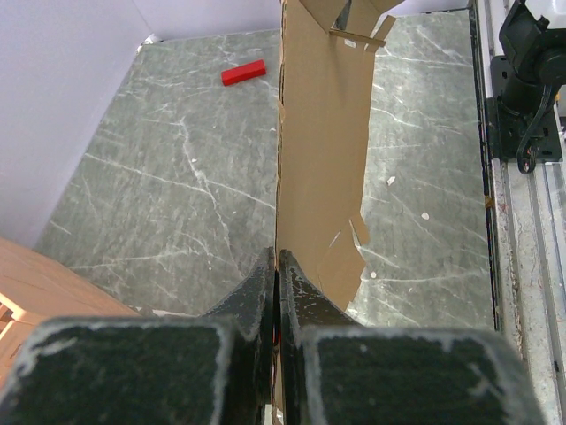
Q1. Tell me if the surface at (415, 150) is beyond 10 inches from the camera.
A1. yep

Q2. Find the distance between the surface at (470, 57) and the surface at (424, 80).
A2. 3.4 inches

Q3. The surface at (470, 57) is how far from the camera?
A3. 22.3 inches

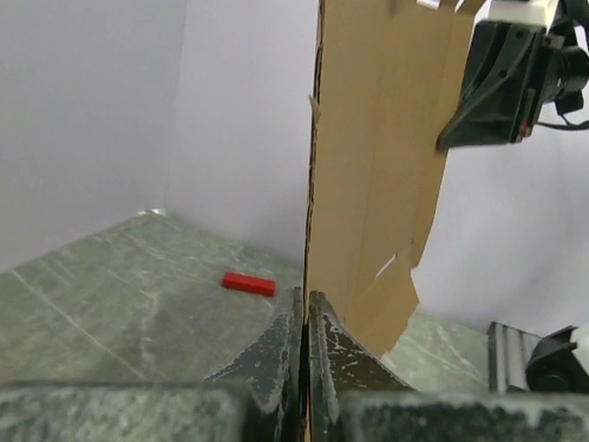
Q4. Tell me if the surface at (20, 290) is beyond 15 inches from the camera.
A4. yep

Q5. Find the distance between the surface at (300, 125) and the surface at (243, 167).
A5. 5.8 inches

Q6. The surface at (243, 167) is how far from the camera?
A6. 36.5 inches

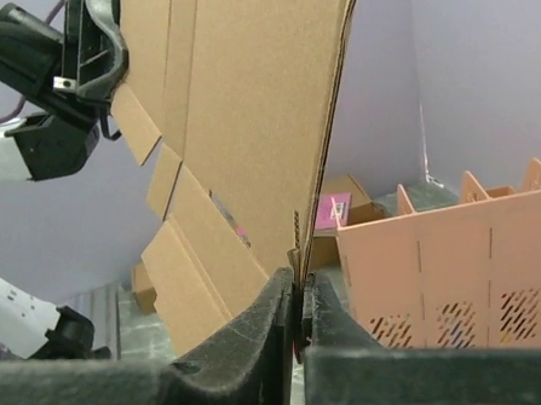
Q7. Tell me if the surface at (392, 61) is beyond 22 inches from the camera.
A7. yep

Q8. Find the distance between the surface at (473, 333) and the surface at (241, 288).
A8. 18.6 inches

Q9. The surface at (473, 333) is how far from the camera?
A9. 22.3 inches

